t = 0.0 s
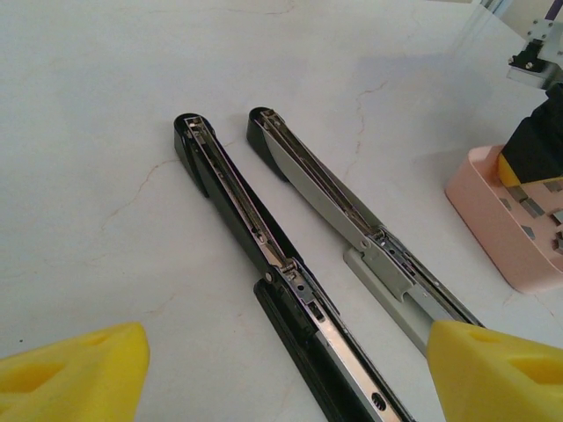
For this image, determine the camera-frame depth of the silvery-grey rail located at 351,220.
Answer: 24.3cm
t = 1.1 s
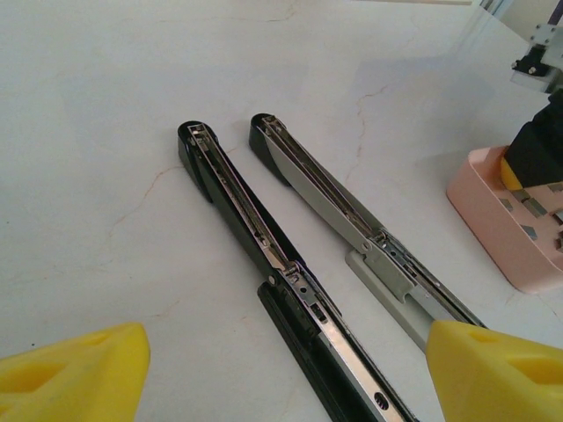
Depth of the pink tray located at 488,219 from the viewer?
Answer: 28.9cm
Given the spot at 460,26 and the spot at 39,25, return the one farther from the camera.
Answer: The spot at 460,26
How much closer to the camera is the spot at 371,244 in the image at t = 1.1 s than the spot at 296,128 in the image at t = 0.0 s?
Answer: 8.8cm
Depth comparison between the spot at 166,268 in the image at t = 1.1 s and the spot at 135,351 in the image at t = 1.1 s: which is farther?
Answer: The spot at 166,268 in the image at t = 1.1 s
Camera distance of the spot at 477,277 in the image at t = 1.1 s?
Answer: 27.9cm
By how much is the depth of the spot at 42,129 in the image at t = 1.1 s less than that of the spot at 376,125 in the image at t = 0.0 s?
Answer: 9.7cm
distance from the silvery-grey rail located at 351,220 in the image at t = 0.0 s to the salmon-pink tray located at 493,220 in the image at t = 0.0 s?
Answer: 12.9cm
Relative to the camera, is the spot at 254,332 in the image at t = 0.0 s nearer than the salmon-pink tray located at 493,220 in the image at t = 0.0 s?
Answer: Yes
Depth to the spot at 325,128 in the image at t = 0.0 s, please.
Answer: 33.8cm
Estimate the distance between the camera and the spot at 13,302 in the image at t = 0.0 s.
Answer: 18.5cm
